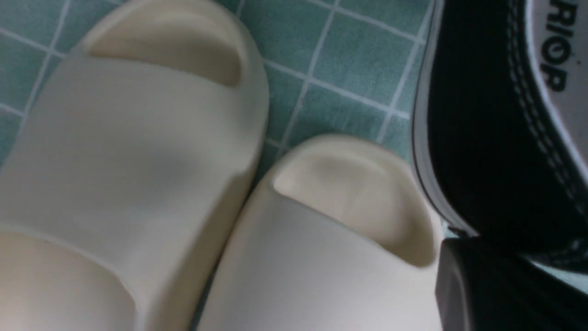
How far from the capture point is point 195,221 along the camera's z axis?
7.06 inches

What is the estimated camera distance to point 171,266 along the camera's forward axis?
0.565 feet

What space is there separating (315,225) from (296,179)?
0.04 m

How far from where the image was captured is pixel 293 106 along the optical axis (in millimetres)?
228

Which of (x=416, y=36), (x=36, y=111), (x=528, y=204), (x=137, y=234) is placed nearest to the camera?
(x=528, y=204)

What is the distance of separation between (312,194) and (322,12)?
9.9 centimetres

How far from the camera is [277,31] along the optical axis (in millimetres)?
228

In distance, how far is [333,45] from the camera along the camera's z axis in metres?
0.23

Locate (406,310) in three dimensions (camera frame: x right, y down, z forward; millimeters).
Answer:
(47, 59, 176)

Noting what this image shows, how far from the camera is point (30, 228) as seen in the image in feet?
0.51

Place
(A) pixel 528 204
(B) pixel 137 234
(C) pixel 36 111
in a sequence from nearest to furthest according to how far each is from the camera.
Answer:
1. (A) pixel 528 204
2. (B) pixel 137 234
3. (C) pixel 36 111

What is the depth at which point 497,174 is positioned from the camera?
0.09 metres

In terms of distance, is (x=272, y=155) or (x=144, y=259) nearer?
(x=144, y=259)

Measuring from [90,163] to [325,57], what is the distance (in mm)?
128

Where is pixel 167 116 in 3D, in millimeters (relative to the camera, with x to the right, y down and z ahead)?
(-54, -22, 179)

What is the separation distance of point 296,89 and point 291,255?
97 mm

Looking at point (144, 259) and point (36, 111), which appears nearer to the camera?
point (144, 259)

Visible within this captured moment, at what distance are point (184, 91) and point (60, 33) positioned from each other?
4.26 inches

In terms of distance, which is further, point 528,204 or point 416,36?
point 416,36

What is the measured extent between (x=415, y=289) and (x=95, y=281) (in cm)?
16.5

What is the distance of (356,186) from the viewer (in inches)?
8.32

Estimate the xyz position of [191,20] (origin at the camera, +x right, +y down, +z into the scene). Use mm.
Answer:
(-52, -76, 214)

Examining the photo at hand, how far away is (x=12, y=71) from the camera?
0.797 feet
